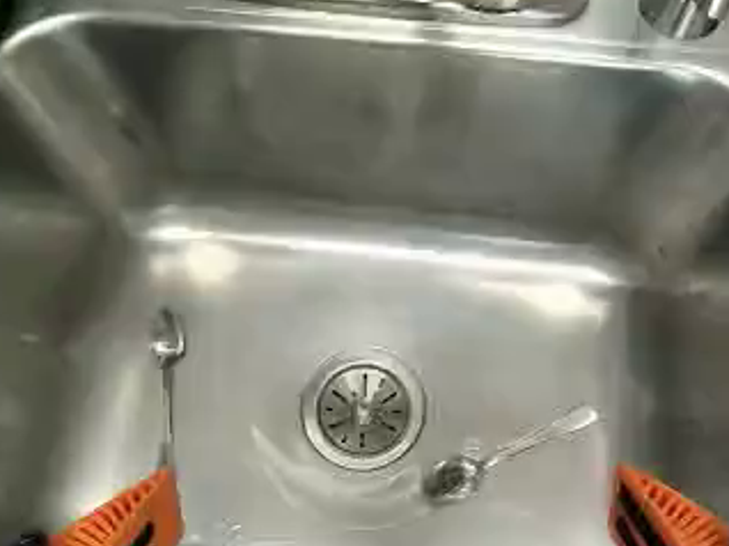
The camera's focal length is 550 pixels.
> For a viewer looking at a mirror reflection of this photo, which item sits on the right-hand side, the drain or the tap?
the drain
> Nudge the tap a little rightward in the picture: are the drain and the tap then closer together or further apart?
further apart
